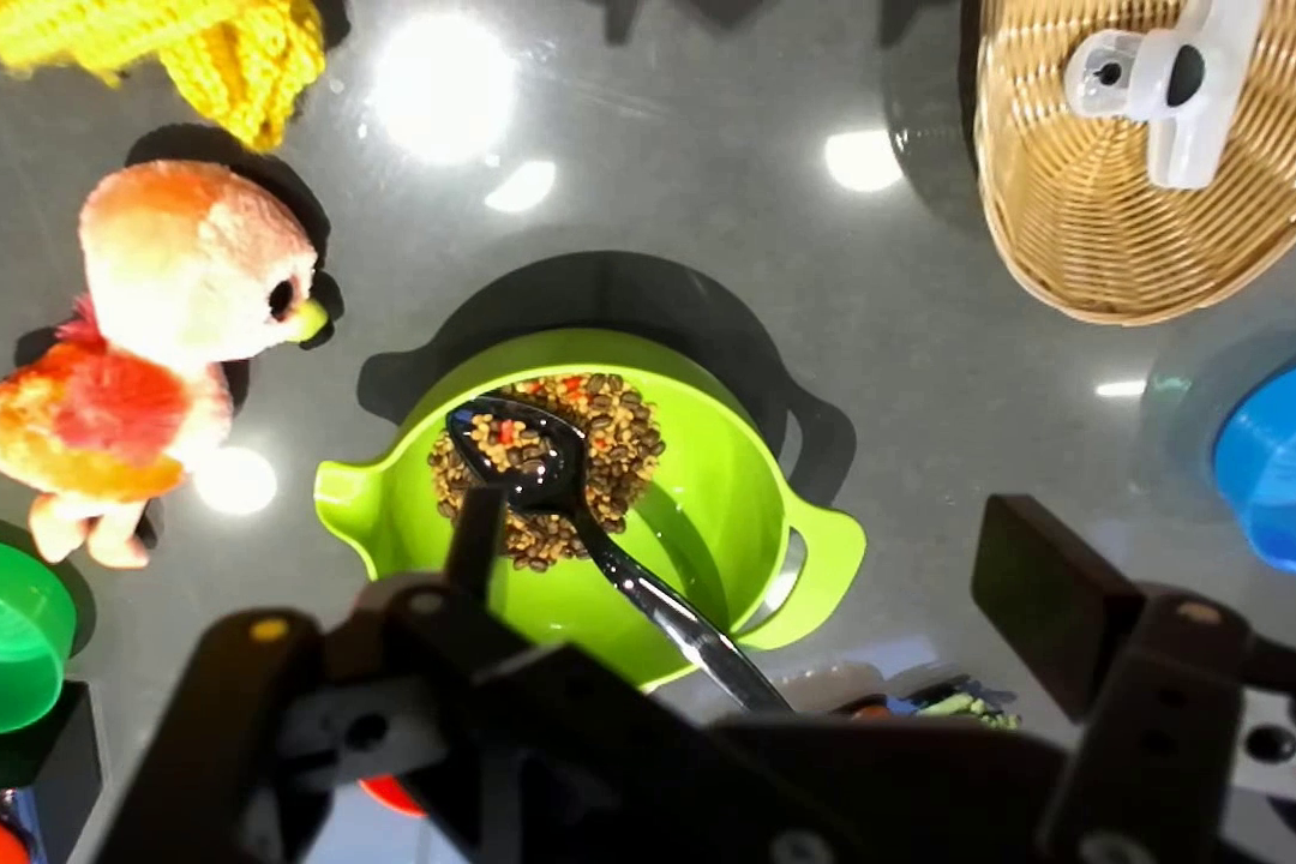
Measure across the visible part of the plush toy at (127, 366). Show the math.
Real size ≈ 16.7 cm
Edge pixels: (36, 489), (261, 188)
Apparent size = √((261 − 36)² + (489 − 188)²) = 376 px
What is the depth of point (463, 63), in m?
0.363
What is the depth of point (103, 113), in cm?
36.8
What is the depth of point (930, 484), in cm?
48.2
